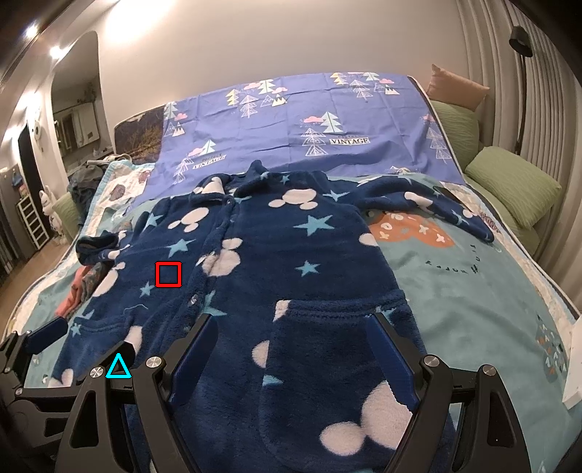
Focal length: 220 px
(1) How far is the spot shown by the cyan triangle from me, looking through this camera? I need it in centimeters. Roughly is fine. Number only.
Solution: 9
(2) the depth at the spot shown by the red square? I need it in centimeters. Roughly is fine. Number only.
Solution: 26
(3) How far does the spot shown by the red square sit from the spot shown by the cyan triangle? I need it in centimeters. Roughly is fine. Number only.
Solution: 18
